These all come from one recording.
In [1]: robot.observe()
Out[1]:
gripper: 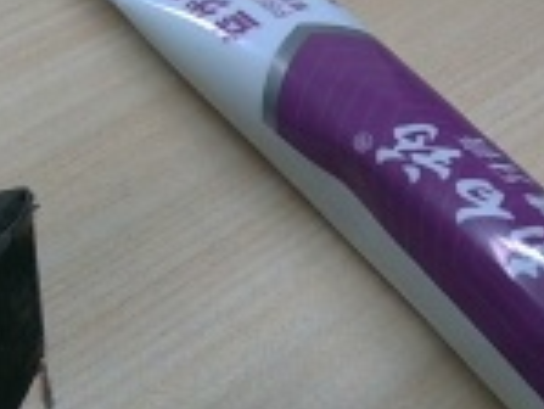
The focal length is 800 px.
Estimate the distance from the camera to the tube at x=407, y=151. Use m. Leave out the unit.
0.132
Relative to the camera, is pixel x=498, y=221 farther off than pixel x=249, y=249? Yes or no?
No.
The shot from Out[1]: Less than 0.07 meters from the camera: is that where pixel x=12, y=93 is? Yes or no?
No.
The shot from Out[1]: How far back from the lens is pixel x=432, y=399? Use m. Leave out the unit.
0.135
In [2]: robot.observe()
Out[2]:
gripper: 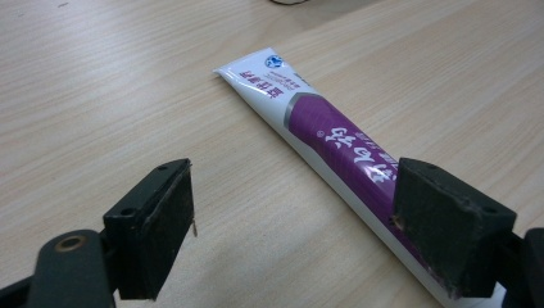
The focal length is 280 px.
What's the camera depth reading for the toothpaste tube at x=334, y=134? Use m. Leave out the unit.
0.132
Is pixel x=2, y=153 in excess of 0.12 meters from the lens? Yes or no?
Yes.
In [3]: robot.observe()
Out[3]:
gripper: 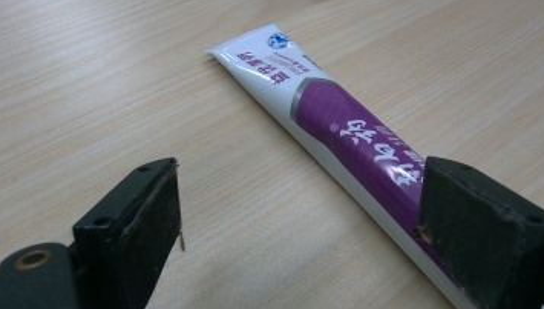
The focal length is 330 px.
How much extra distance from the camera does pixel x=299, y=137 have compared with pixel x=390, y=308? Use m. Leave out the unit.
0.033
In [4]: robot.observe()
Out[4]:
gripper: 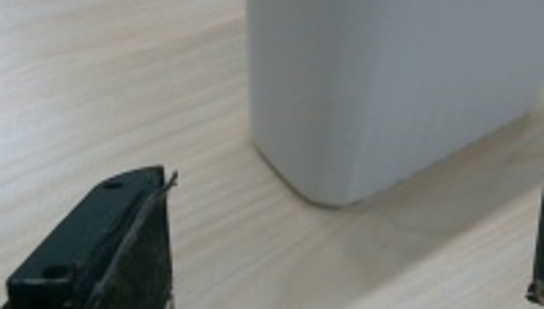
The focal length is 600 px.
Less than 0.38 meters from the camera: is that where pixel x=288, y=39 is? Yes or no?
Yes.
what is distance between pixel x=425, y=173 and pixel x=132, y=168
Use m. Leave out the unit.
0.129
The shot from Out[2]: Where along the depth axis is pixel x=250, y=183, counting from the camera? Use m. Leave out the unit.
0.144
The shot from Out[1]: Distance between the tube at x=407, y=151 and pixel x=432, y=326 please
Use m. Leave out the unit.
0.033
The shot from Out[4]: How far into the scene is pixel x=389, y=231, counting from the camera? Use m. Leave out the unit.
0.240
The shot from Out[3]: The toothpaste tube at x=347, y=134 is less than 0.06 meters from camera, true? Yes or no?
No.
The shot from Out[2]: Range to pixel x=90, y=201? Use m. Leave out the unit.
0.136
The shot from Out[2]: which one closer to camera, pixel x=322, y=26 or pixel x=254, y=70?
pixel x=254, y=70
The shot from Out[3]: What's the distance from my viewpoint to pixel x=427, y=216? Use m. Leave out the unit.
0.089
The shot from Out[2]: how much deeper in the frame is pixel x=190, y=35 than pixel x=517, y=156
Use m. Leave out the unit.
0.060
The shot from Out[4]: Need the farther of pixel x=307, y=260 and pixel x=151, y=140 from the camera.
pixel x=151, y=140
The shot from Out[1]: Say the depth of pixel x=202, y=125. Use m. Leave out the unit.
0.166
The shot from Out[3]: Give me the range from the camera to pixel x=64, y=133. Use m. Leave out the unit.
0.159
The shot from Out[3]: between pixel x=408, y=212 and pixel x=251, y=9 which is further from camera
pixel x=251, y=9
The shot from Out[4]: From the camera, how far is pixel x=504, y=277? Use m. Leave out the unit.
0.226
